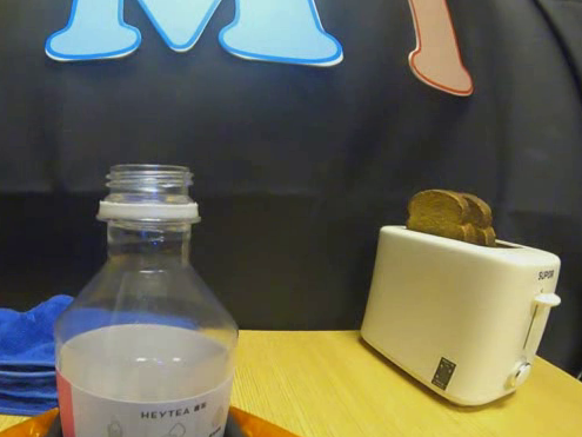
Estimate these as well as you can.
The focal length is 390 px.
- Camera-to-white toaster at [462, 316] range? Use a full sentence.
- The picture puts the white toaster at [462, 316] at a depth of 12.0 inches.
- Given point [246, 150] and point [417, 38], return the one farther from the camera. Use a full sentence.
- Between point [246, 150] and point [417, 38], the object deeper in the scene is point [417, 38].
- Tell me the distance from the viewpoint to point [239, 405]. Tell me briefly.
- The picture puts point [239, 405] at a depth of 10.8 inches.
